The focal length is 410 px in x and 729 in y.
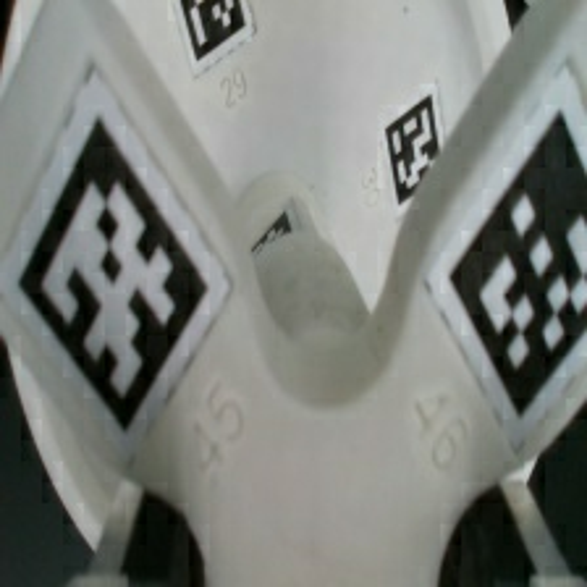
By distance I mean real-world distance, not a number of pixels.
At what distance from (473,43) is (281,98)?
7.6 centimetres

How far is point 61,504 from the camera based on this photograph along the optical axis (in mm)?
182

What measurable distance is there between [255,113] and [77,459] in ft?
0.352

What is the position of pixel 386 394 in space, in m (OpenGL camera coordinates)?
(0.014, -0.009, -0.064)

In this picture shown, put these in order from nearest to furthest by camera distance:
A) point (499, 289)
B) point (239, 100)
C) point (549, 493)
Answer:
point (499, 289) → point (239, 100) → point (549, 493)

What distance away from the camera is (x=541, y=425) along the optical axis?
0.066 m

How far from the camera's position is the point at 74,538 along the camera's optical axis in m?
0.186

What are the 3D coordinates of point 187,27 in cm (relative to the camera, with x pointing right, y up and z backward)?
(-4.0, 5.4, -15.1)

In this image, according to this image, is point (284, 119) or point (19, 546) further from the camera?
point (19, 546)

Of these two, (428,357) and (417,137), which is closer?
(428,357)

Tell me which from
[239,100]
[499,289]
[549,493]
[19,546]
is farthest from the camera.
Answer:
[549,493]

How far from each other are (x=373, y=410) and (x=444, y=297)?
0.014 m

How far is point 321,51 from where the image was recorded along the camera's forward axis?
0.522 ft

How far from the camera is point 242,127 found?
0.161 m

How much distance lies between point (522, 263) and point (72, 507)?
0.561ft

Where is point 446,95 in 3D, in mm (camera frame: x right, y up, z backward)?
(61, 44, -169)

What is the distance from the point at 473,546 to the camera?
0.068 metres

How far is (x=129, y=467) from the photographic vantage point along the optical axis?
64 millimetres

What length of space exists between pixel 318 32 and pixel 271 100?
2.3 centimetres

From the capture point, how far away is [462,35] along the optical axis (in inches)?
6.44

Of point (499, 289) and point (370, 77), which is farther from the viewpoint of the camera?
point (370, 77)

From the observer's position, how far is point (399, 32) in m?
0.162
